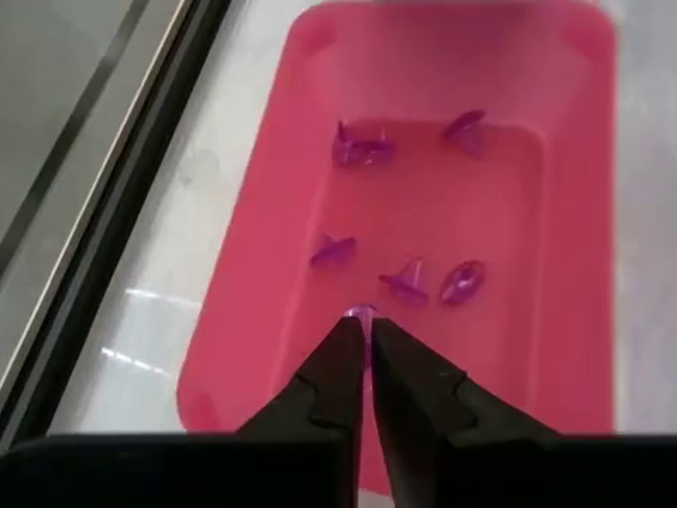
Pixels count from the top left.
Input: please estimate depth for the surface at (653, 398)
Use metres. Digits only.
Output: 0.179
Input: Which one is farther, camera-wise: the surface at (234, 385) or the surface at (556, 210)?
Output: surface at (556, 210)
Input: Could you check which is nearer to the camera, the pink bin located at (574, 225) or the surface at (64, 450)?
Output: surface at (64, 450)
